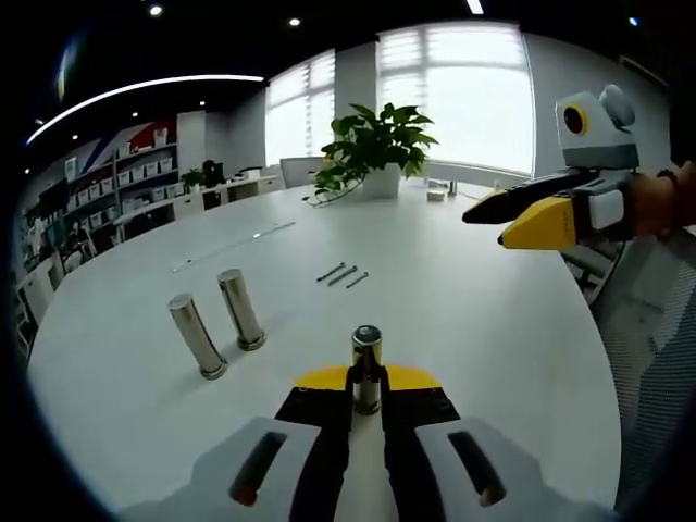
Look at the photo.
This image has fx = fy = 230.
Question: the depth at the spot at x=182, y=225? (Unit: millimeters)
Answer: approx. 598 mm

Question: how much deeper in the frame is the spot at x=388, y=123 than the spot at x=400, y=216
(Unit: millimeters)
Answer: approx. 167 mm

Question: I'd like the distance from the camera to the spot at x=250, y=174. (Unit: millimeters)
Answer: approx. 3328 mm

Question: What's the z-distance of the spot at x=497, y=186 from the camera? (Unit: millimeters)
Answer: approx. 1290 mm

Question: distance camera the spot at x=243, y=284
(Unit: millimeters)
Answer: approx. 153 mm

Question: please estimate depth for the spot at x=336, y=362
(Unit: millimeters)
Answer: approx. 159 mm

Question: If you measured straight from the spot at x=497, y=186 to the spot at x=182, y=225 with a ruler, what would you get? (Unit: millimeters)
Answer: approx. 1711 mm

